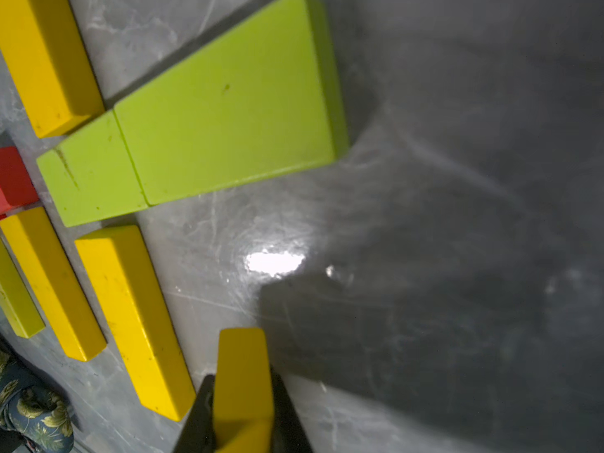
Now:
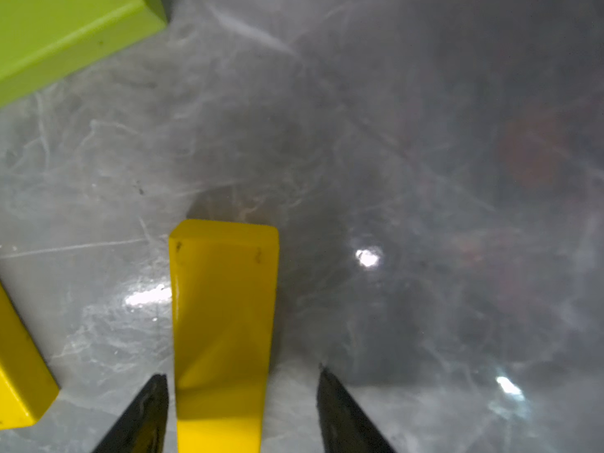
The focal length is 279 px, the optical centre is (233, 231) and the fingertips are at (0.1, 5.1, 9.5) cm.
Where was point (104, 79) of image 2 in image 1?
[273, 185]
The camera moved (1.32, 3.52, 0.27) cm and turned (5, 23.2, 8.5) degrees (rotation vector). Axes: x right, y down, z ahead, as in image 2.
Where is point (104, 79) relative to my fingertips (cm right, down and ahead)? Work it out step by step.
Same point in image 1: (273, 185)
Lens distortion: small
Corrected for the turn = (273, 185) rotated by (-5, -23.2, -8.5) degrees = (153, 212)
Shift in y = 212 - 79 = 133 px
Pixels from centre = 212 - 231 = -19 px
Depth = (focal length * move down - pixels from centre * move ahead) / shift = (279 * 3.52 - (-19) * 0.27) / 133 = (982.08 - (-5.13)) / 133 = 987.21 / 133 = 7.4 cm
Right of the camera ≈ -3.5 cm
Down from the camera ≈ -3.8 cm
Offset = (right, down, depth) - fingertips = (-3.5, -3.8, 7.4) - (0.1, 5.1, 9.5) = (-3.6, -8.9, -2.1) cm
Between the fingers? no
